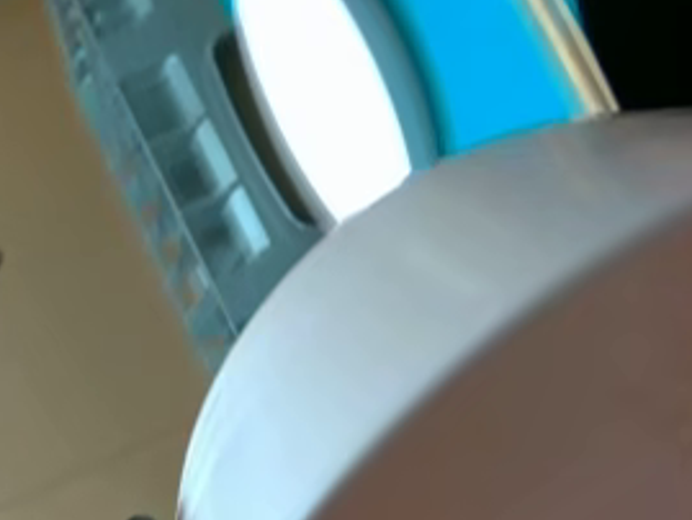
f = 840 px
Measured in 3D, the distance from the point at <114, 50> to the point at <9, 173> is 19 inches.
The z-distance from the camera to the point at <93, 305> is 41 inches.
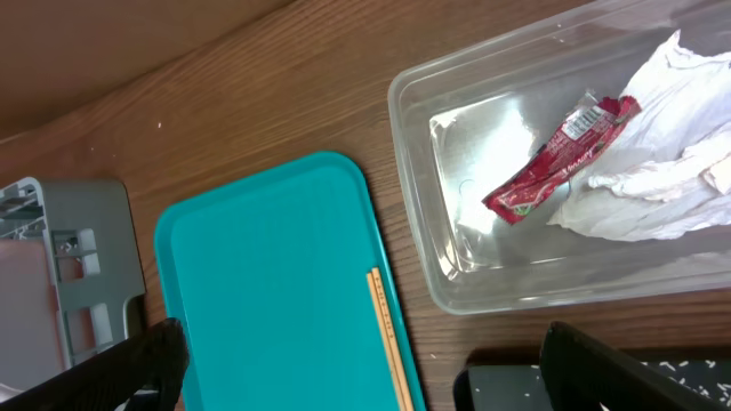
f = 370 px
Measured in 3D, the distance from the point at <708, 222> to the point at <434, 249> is 8 inches.
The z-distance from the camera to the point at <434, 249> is 15 inches.
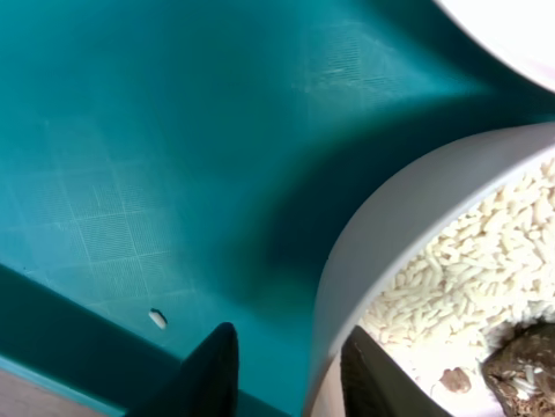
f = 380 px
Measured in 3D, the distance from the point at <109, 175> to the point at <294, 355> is 3 inches.
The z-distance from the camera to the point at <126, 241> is 4 inches.
